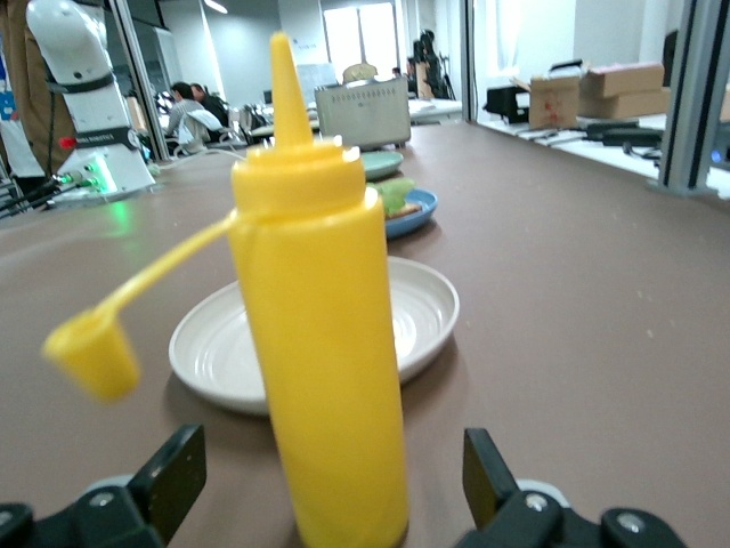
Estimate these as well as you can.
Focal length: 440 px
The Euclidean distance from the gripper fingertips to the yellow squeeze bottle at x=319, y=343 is 54 millimeters.
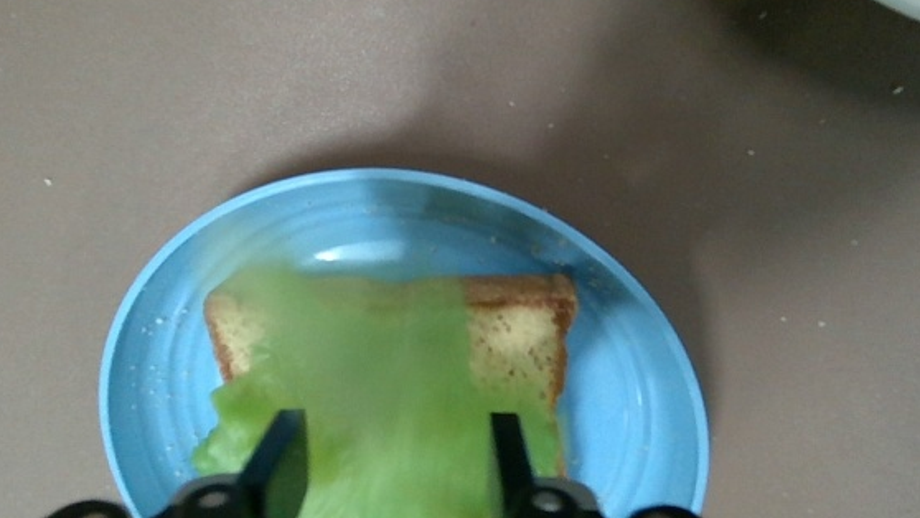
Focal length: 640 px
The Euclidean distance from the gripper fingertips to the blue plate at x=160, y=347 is 101 millimeters.
